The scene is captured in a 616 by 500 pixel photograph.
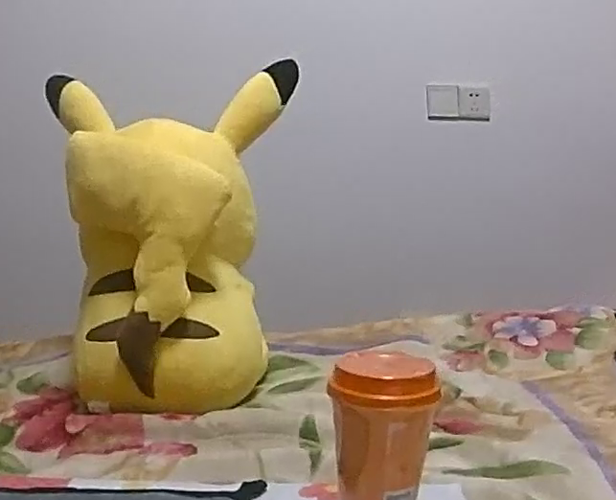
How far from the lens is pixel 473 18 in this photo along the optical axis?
1.80 meters

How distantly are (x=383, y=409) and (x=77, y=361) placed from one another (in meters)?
0.48

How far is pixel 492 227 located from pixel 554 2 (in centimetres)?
65.9

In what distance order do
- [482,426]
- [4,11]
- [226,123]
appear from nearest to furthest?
[482,426] → [226,123] → [4,11]

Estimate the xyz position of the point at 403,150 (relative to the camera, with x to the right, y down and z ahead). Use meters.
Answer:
(0.252, -0.261, 1.838)

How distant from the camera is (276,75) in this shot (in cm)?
96.0

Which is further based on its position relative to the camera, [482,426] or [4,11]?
[4,11]

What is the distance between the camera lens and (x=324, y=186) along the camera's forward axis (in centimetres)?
183.7

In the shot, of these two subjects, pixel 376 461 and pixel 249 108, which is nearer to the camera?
pixel 376 461

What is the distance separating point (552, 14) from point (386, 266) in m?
0.85

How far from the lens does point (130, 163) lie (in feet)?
2.57

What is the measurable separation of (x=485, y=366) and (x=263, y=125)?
45.1cm

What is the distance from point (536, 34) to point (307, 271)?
2.996ft

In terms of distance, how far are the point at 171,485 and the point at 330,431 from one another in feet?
0.71

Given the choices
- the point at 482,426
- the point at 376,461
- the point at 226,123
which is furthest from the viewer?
the point at 226,123

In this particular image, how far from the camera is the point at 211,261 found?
86.7 cm

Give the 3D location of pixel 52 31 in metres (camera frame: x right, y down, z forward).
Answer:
(-0.648, -0.602, 1.740)

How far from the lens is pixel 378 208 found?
1.85 metres

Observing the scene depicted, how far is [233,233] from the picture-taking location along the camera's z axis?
2.933ft

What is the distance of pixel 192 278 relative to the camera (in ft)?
2.76

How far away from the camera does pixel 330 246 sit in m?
1.86

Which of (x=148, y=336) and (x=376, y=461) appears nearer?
(x=376, y=461)

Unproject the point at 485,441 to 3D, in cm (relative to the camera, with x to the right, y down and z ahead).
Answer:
(19.4, 19.7, 72.7)
